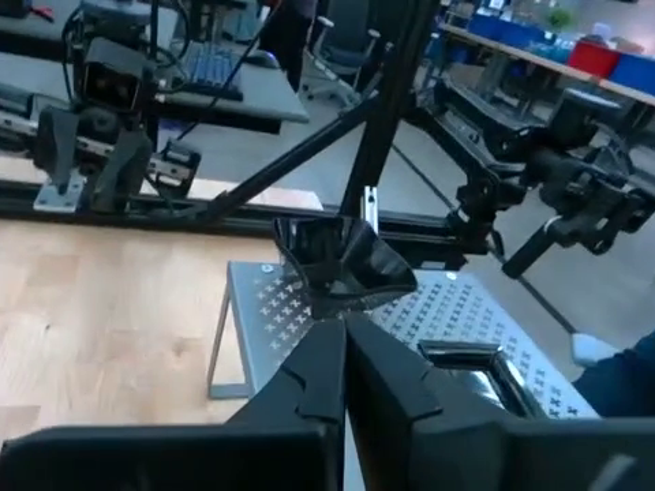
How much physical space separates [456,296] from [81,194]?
1.650 ft

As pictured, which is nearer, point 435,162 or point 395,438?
point 395,438

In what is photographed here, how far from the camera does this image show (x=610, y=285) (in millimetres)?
2329

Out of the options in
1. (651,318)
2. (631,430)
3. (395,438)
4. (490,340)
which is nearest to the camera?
(631,430)

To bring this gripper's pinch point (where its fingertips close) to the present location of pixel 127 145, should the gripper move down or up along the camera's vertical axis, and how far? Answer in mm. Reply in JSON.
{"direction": "up", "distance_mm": 109}

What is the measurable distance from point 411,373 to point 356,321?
29mm

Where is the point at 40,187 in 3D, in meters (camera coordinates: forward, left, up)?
(0.608, 0.416, 0.084)

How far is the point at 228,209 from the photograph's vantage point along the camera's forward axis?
66.3 cm

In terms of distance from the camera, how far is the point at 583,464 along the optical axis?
0.122ft

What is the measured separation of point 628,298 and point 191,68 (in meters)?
2.277

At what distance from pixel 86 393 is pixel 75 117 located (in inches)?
9.61

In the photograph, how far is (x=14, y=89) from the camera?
1.129ft

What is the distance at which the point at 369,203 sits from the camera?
2.275ft

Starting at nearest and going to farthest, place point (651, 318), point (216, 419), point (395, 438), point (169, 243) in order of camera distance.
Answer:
point (395, 438) → point (216, 419) → point (169, 243) → point (651, 318)

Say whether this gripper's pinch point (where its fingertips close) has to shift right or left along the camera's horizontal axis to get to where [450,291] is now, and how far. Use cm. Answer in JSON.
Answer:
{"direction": "right", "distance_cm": 10.3}

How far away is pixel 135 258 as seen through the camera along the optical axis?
557 millimetres

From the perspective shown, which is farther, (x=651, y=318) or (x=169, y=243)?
(x=651, y=318)

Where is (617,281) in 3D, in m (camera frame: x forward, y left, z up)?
(2.398, -1.508, -0.190)

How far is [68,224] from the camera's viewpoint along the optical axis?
579mm

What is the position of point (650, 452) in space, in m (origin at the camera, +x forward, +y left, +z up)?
(0.037, -0.026, -0.017)

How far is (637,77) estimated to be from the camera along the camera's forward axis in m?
3.118

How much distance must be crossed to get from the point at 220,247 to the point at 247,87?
661 mm

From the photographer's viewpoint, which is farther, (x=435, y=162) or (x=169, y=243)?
(x=435, y=162)

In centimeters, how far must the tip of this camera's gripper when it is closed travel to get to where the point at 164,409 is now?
34.2

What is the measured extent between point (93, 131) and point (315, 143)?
32.4 cm

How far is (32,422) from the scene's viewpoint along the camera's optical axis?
1.132 ft

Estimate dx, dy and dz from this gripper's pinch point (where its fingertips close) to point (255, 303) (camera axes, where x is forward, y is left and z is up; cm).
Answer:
(19.1, 5.2, -2.0)
